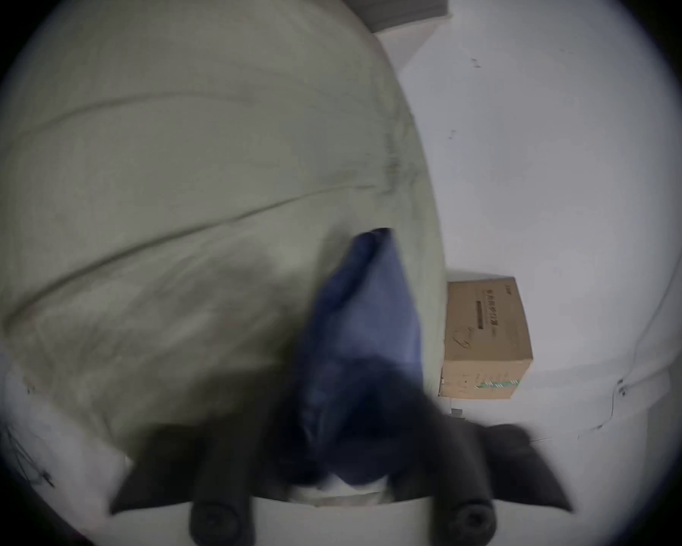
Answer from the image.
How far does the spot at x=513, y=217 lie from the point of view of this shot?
926 millimeters

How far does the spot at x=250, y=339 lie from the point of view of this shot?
76 millimeters

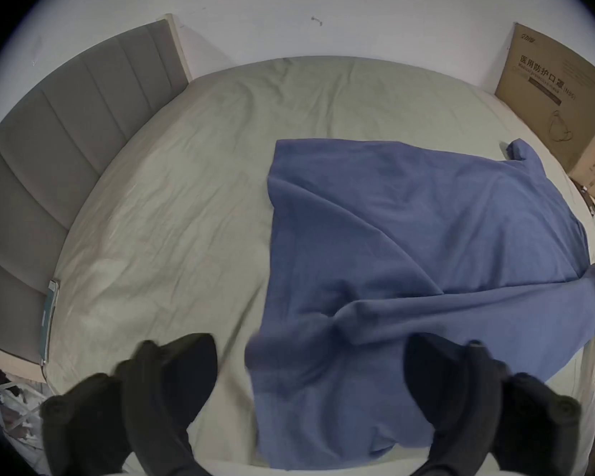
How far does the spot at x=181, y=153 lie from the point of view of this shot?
307 millimeters

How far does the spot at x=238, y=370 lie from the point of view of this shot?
139 millimeters

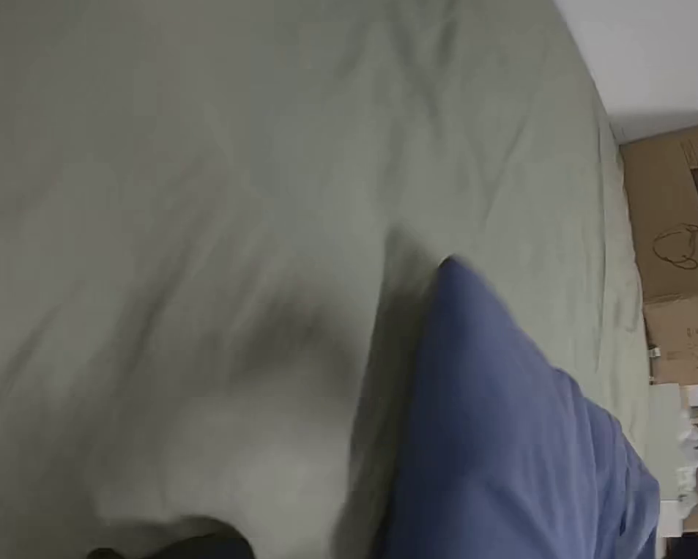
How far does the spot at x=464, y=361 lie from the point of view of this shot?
115 millimeters

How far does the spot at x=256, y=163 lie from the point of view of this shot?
116 millimeters

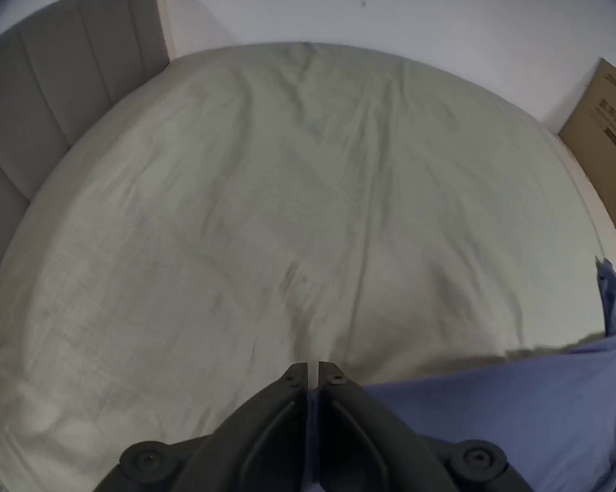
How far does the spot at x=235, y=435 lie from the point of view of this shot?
51 millimeters

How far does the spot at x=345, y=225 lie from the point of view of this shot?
183 millimeters

